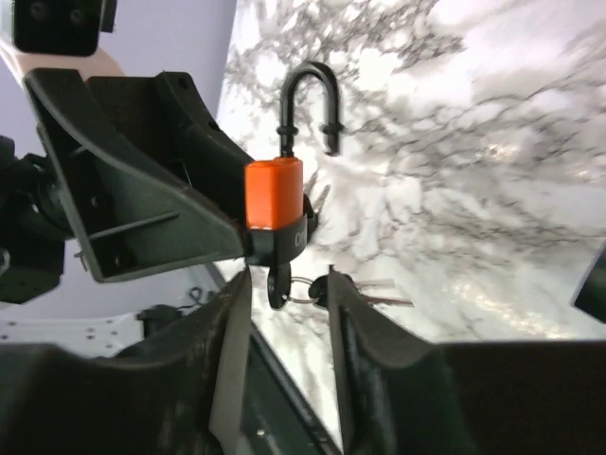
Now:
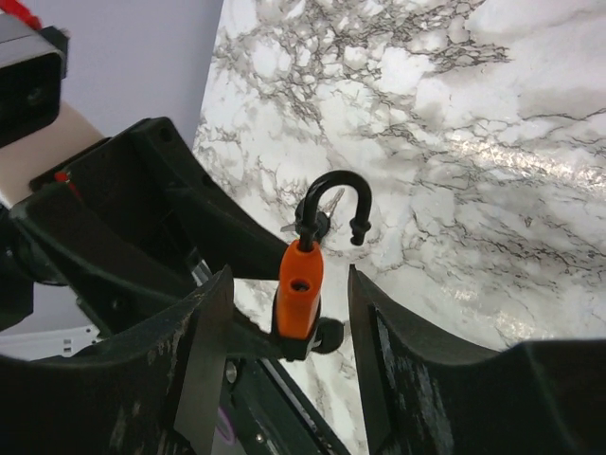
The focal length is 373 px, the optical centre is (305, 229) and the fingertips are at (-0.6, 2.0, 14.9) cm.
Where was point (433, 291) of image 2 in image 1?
[404, 278]
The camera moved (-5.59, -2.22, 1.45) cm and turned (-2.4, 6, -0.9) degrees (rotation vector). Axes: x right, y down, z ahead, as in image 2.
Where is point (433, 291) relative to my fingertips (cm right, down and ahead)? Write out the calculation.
Match in image 1: (404, 278)
Lens distortion: small
Without the rotation = (404, 278) rotated by (2.4, -6, 0.9) degrees = (362, 262)
Shift in x = 362 - 433 = -71 px
Pixels from centre = 362 - 305 = 57 px
Depth = (focal length · move right - pixels from centre · move ahead) / shift = (373 · (-5.59) - 57 · 1.45) / (-71) = (-2085.07 - 82.65) / (-71) = -2167.72 / (-71) = 30.5 cm
Right of the camera = (x - centre x) · depth / focal length = (433 - 305) · 30.5 / 373 = 10.5 cm
Down from the camera = (y - centre y) · depth / focal length = (291 - 229) · 30.5 / 373 = 5.1 cm
From the fingertips = (right, down, depth) - fingertips = (10.5, 5.1, 30.5) - (-0.6, 2.0, 14.9) = (11.1, 3.1, 15.6) cm
Is that point where the fingertips would close? no
